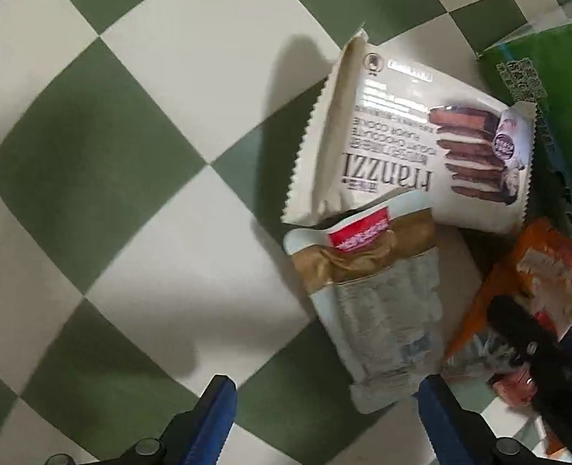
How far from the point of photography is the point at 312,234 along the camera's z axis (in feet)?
0.434

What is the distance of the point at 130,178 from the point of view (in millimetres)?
121

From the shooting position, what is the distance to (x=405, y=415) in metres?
0.171

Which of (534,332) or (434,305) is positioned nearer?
(534,332)

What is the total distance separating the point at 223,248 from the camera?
0.433 ft

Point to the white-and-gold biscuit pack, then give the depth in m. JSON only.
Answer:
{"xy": [379, 302], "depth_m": 0.148}

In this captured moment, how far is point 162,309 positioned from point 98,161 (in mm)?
67

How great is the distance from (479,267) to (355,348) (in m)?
0.091

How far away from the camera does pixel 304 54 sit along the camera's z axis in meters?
0.130

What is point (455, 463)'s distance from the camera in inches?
2.47

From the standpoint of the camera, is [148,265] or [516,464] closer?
[516,464]

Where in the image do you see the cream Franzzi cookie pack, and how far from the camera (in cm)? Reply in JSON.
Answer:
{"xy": [412, 144], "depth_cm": 12.8}

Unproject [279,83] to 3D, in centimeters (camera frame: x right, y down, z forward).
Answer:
(-0.4, -6.2, 13.0)

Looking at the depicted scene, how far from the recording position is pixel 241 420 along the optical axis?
145mm

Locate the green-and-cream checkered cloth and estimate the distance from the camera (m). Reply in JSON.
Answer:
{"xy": [52, 182], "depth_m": 0.112}

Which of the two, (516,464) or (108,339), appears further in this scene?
(108,339)

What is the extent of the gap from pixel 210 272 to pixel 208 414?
5.9 cm

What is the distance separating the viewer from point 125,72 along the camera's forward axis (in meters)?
0.115

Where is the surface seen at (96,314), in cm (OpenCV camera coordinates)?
(-8.2, 3.1, 12.3)

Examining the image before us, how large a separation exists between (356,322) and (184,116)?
0.118 meters
